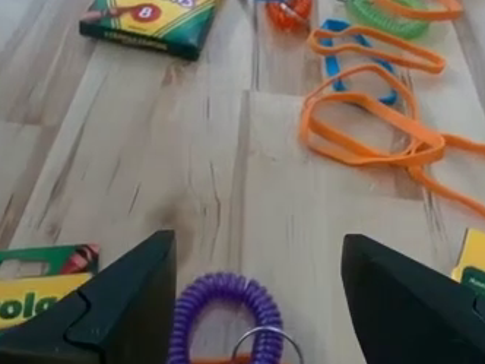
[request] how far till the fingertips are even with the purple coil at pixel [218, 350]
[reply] Approximately 4.2 cm.
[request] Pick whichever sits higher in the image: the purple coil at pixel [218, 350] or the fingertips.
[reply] The fingertips.
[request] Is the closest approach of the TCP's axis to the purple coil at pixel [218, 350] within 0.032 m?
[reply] No.
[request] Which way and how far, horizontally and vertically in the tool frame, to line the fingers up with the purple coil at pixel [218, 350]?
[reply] Left 1.0 cm, then down 6.1 cm.
